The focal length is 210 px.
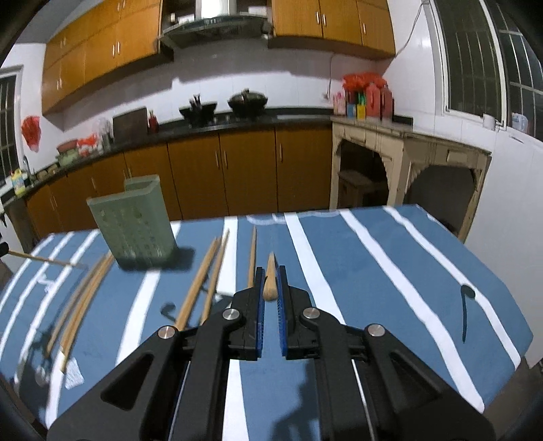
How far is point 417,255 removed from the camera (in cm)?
31.7

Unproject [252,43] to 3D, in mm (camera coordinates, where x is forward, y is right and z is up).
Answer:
(1381, -167, 1597)

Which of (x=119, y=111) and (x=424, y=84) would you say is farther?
(x=119, y=111)

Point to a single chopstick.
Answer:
[270, 282]

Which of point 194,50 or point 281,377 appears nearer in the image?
point 281,377

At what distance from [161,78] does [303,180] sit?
5.356 ft

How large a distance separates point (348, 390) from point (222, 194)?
1.525 metres

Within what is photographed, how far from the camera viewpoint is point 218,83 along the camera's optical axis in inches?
60.69

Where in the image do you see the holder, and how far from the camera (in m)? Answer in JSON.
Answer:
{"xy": [134, 227], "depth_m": 0.275}

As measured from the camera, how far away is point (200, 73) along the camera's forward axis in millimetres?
1470

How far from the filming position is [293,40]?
1234mm

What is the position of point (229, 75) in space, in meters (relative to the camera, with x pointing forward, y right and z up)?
(1.517, -0.371, 1.295)

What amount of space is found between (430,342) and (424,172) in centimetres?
161.0

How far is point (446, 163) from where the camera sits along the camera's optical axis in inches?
26.13

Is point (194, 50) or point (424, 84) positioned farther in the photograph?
point (194, 50)

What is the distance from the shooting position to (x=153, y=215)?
272 mm

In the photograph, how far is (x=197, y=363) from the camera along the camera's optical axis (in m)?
0.051

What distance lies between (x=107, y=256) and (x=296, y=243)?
0.397 meters

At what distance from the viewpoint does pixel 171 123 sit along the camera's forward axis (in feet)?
5.414
